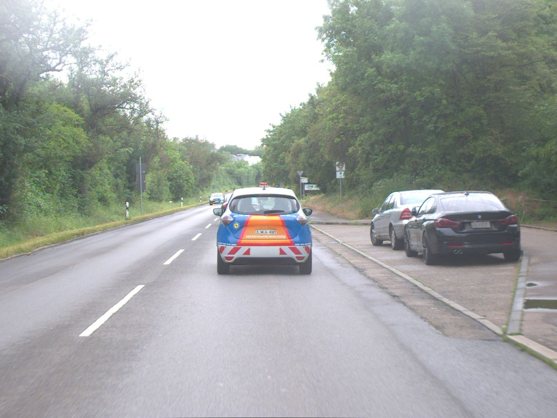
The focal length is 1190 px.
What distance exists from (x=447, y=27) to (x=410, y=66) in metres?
2.34

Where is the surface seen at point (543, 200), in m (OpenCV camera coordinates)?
(11.34, -0.35, 51.24)

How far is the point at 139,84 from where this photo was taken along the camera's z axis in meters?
65.4

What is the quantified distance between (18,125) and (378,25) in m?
20.6

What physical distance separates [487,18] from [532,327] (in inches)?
1618

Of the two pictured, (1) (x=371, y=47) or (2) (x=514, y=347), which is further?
(1) (x=371, y=47)

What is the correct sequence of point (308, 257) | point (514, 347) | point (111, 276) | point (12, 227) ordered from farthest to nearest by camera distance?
1. point (12, 227)
2. point (111, 276)
3. point (308, 257)
4. point (514, 347)

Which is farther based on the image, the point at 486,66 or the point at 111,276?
the point at 486,66

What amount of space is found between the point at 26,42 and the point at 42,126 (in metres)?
8.26

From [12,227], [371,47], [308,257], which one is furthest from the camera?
[371,47]

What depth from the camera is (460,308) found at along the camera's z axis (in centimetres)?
1578

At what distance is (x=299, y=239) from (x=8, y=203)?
2647 centimetres

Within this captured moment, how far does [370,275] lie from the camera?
21677 mm

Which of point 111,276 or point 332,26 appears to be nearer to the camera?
point 111,276

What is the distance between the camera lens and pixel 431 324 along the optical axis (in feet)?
46.2

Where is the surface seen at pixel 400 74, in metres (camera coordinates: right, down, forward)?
(5.35, -5.87, 52.26)

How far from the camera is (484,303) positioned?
16218 mm

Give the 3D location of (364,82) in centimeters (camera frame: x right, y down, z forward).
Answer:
(390, -574, 5439)

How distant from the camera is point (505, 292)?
1767 centimetres

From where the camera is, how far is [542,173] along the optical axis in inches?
2072

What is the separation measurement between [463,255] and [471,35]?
33.2 metres

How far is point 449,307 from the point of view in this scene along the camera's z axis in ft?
52.6

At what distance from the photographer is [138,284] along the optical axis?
1939 cm
